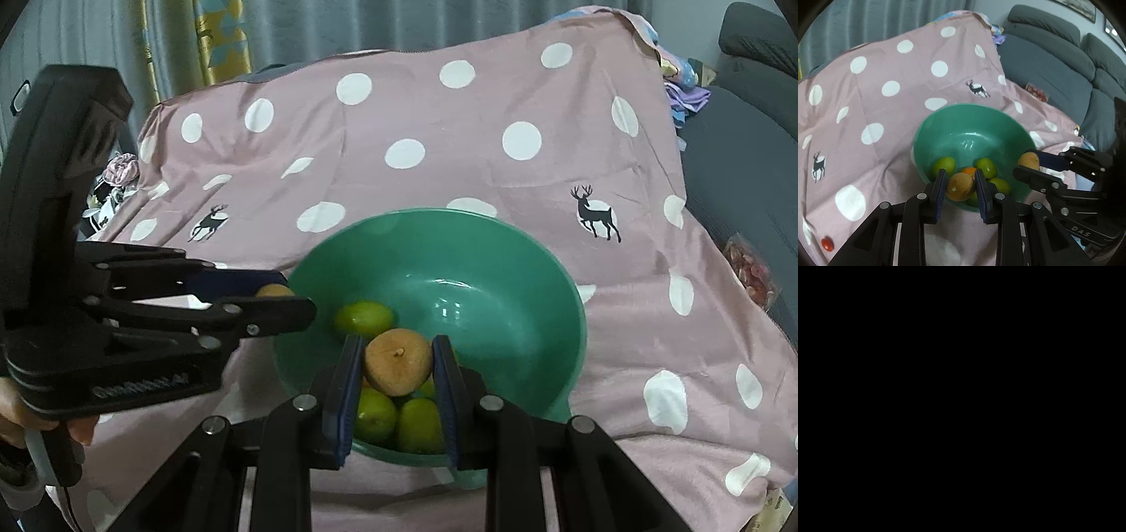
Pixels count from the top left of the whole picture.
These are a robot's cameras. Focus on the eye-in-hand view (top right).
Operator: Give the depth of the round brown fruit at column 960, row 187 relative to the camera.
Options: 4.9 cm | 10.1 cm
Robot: 10.1 cm
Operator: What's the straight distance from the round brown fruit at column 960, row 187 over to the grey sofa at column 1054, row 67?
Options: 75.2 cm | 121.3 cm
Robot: 75.2 cm
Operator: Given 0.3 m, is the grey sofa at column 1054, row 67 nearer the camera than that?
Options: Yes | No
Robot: No
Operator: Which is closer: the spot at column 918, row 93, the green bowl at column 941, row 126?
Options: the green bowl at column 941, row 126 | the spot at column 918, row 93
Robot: the green bowl at column 941, row 126
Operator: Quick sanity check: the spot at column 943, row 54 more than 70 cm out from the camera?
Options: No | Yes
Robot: No
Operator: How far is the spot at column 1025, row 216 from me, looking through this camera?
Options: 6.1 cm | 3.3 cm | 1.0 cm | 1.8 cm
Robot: 6.1 cm
